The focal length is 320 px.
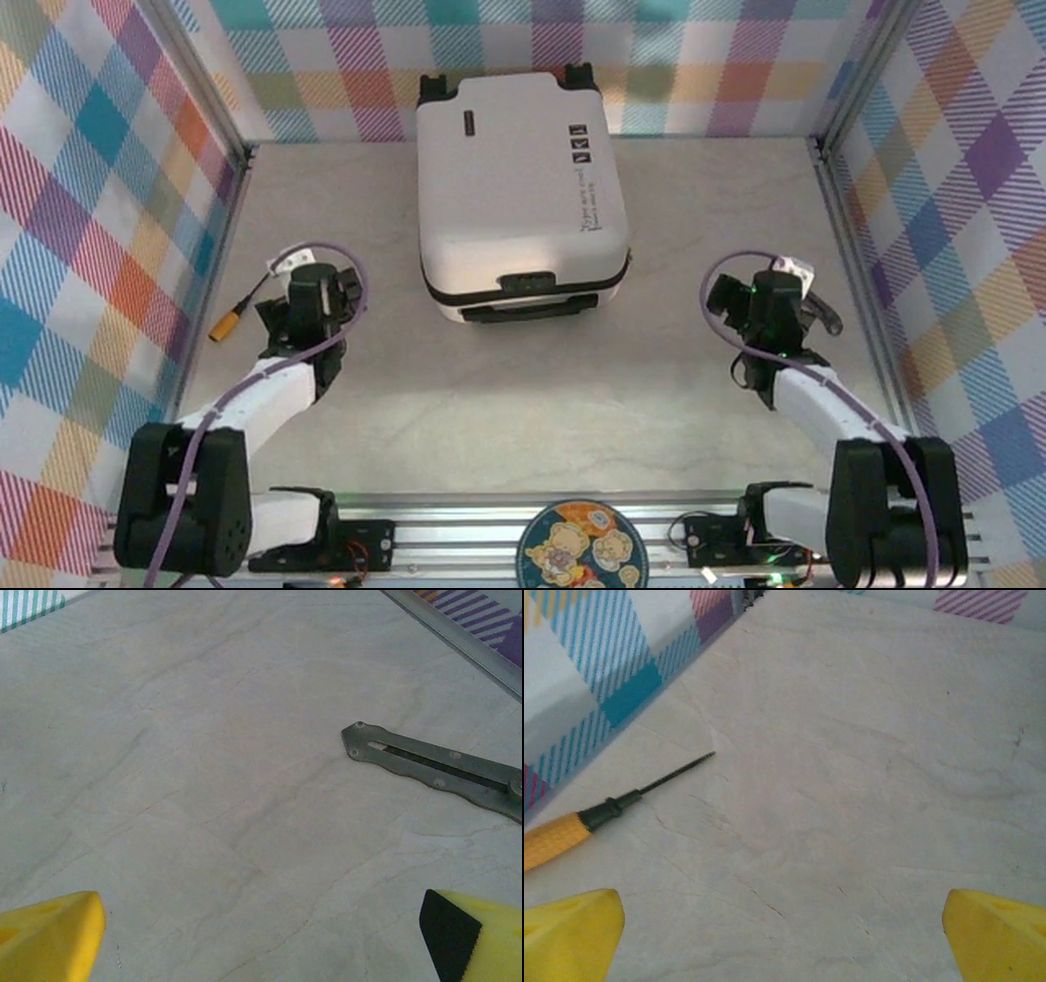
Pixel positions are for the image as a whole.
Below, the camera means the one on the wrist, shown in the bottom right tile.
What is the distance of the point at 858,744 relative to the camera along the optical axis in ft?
0.878

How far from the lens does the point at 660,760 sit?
0.860 ft

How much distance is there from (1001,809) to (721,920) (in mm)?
209

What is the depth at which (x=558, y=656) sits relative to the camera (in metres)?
0.269

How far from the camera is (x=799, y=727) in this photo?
280 mm

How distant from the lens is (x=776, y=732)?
0.276 m

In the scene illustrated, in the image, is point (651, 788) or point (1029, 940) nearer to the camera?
point (1029, 940)

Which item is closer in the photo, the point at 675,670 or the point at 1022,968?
the point at 1022,968

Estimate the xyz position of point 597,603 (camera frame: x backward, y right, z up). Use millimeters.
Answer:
(-283, -164, 164)

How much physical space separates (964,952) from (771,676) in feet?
0.947

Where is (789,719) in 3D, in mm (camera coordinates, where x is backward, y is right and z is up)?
(-286, 7, 60)

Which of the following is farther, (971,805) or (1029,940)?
(971,805)

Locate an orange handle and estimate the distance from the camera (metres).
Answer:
[573,828], 0.210 metres

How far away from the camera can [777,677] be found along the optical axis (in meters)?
0.320

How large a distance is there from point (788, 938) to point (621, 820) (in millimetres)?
143

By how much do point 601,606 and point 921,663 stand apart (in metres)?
0.313

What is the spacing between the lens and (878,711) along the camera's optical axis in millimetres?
290

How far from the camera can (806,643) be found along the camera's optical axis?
0.354 meters
